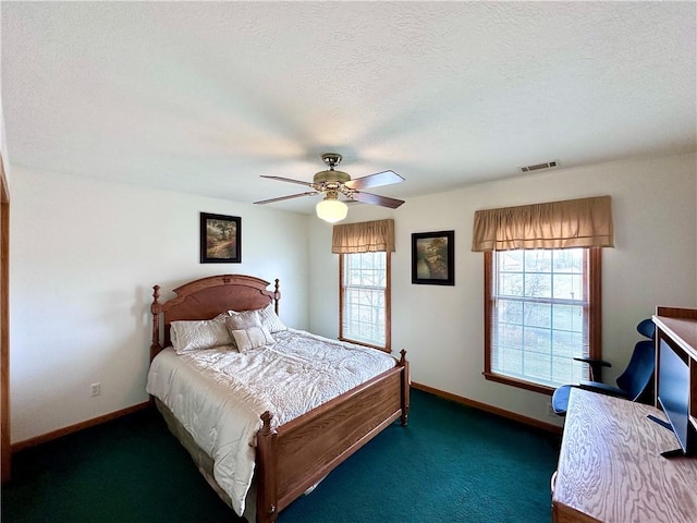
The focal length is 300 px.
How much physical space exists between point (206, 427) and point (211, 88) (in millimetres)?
2163

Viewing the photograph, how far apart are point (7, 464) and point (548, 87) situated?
14.0 feet

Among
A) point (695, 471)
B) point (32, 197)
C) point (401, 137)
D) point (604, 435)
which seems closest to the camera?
point (695, 471)

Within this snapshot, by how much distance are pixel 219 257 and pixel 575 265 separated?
13.2 ft

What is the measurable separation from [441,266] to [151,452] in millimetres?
3399

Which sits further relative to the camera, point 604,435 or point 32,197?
point 32,197

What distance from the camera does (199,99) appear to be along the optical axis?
159 centimetres

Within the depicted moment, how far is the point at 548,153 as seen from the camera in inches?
93.7

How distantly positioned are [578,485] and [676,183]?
2.56 meters

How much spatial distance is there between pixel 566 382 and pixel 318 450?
2440mm

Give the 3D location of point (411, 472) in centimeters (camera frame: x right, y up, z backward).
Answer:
(49, -165, -233)

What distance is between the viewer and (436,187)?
3451 millimetres

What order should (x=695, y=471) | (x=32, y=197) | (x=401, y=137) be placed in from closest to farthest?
(x=695, y=471) → (x=401, y=137) → (x=32, y=197)

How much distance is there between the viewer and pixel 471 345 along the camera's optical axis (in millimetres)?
3400

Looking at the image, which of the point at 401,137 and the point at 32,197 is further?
the point at 32,197

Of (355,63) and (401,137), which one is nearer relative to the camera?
(355,63)

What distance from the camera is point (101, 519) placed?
189 cm

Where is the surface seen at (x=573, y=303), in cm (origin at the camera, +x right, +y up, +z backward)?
(212, -40, -281)

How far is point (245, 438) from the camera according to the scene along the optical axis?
5.88 feet

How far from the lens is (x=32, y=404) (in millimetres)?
2662

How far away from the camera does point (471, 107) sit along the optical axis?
5.53ft

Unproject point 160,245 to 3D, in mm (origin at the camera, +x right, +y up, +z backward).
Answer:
(-2175, 183, -3447)

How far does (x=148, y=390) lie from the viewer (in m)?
3.13
